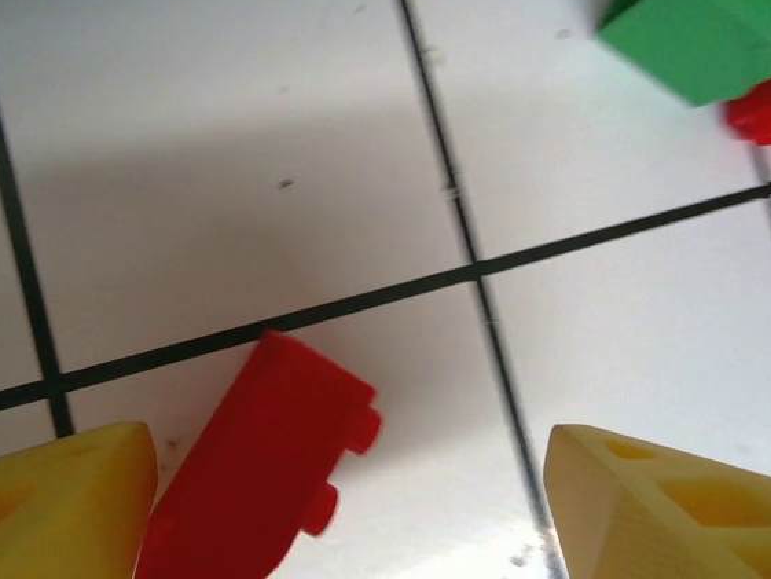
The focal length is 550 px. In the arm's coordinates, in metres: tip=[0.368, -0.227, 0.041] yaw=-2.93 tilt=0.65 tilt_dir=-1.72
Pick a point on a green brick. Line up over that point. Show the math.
Green brick: at (709, 7)
Where the gripper would land: (338, 440)
Gap right in the image ~ 0.088 m
Gap up in the image ~ 0.096 m
Image right, in the arm's axes = (cos(yaw), sin(yaw)) = (cos(-2.93), sin(-2.93)) = (-0.978, -0.210)
Image up, in the arm's axes = (-sin(yaw), cos(yaw)) = (0.210, -0.978)
Move = gap right * image right + gap up * image up = 0.088 * (-0.978, -0.210) + 0.096 * (0.210, -0.978) = (-0.066, -0.112) m
New position = tip + move = (0.368, -0.227) + (-0.066, -0.112) = (0.302, -0.339) m
Length of the move = sqrt((-0.066)**2 + (-0.112)**2) = 0.130 m
Lined up already (within 0.02 m)? 0.130 >= 0.02, so no
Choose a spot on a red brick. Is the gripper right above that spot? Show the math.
Red brick: at (261, 462)
Where the gripper would land: (338, 440)
Gap right in the image ~ -0.014 m
Gap up in the image ~ -0.004 m
Image right, in the arm's axes = (cos(yaw), sin(yaw)) = (cos(-2.93), sin(-2.93)) = (-0.978, -0.210)
Image up, in the arm's axes = (-sin(yaw), cos(yaw)) = (0.210, -0.978)
Move = gap right * image right + gap up * image up = -0.014 * (-0.978, -0.210) + (-0.004) * (0.210, -0.978) = (0.013, 0.007) m
New position = tip + move = (0.368, -0.227) + (0.013, 0.007) = (0.381, -0.220) m
Length of the move = sqrt(0.013**2 + 0.007**2) = 0.015 m
Lined up (within 0.02 m)? 0.015 < 0.02, so yes
